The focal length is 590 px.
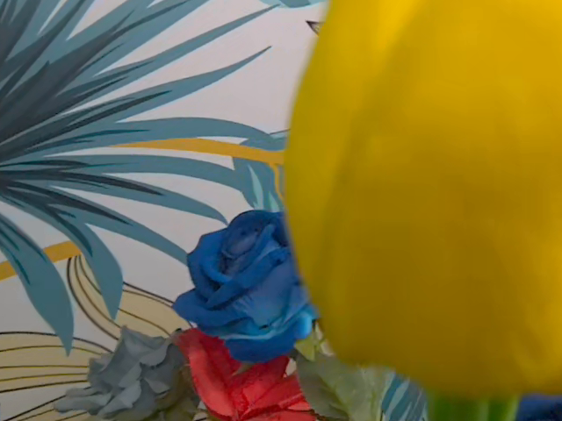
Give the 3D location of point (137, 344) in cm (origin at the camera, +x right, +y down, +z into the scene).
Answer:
(-7.6, 7.1, 40.4)

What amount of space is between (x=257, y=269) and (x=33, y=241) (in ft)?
1.362

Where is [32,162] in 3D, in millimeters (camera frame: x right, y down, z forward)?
(-216, -48, 647)

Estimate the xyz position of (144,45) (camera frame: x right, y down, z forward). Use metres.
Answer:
(-0.128, -0.160, 0.650)

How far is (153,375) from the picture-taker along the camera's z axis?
0.391 meters

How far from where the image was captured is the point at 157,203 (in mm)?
691

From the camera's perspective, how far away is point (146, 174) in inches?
26.82

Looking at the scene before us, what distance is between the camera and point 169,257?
2.324 ft

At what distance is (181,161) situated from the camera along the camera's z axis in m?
0.689

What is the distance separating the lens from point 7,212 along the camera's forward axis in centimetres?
65.0

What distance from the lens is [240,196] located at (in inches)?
28.26

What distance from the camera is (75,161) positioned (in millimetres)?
657

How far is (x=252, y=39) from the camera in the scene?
68.1 centimetres
